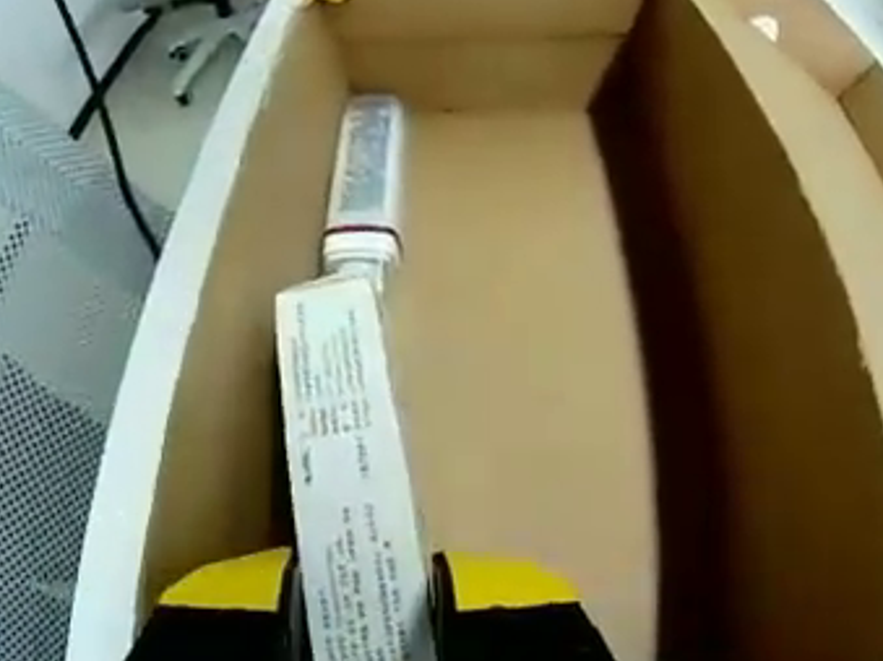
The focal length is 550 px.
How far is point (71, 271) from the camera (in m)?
0.232
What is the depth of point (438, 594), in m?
0.096
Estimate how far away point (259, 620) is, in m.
0.083
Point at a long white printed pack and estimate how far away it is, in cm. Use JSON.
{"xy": [360, 555], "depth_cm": 10.8}
